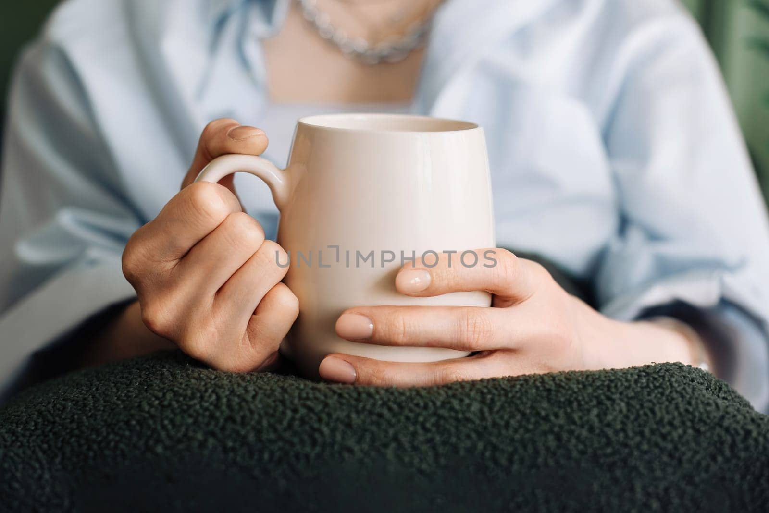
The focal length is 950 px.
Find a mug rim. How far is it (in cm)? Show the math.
Location: (384, 116)
Edge pixels: (297, 121), (478, 126)
Size in the image = √((478 - 297)² + (126 - 121)²) = 181 px
Actual size ≈ 8.2 cm
Depth = focal length × actual size / size in the image = 950 × 8.2 / 181 = 43.0 cm
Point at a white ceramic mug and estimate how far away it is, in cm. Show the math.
Location: (369, 215)
Edge pixels: (281, 348), (448, 120)
Size in the image = √((448 - 281)² + (348 - 120)²) = 283 px
Actual size ≈ 11.5 cm
Depth = focal length × actual size / size in the image = 950 × 11.5 / 283 = 38.6 cm
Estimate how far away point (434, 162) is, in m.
0.378
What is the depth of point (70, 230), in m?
0.627
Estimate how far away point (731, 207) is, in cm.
61.6
